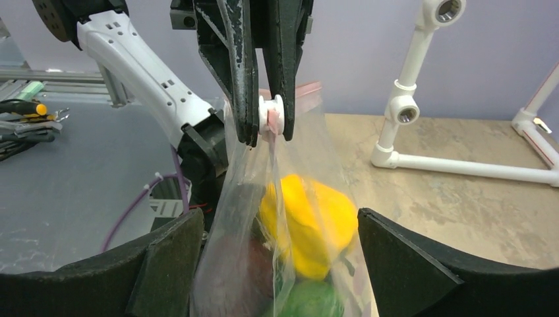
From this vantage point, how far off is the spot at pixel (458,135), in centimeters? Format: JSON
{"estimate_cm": 64.8}
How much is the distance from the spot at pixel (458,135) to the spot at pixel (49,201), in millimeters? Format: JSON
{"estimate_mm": 804}
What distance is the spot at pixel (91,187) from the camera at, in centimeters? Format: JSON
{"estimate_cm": 47.3}
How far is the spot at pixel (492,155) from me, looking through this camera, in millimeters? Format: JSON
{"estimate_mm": 601}
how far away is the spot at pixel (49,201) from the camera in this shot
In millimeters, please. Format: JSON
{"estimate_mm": 447}
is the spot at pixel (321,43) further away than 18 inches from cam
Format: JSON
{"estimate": true}
